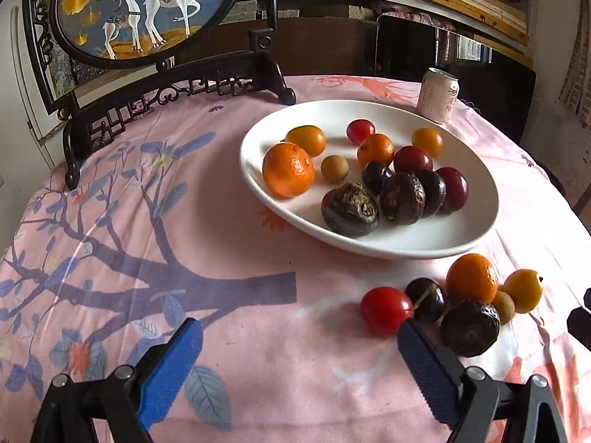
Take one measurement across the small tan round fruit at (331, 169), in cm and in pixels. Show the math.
Real size ~ 2.5 cm
Edge pixels: (320, 169), (348, 169)
Apparent size = 348 - 320 = 28 px
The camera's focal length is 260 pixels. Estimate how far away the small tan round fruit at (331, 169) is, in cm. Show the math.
Distance = focal length * real size / apparent size = 260 * 2.5 / 28 = 23.2 cm
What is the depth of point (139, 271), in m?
0.18
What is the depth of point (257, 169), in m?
0.21
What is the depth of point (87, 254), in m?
0.19
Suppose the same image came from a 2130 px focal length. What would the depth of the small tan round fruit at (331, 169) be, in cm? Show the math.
Distance = focal length * real size / apparent size = 2130 * 2.5 / 28 = 190.2 cm
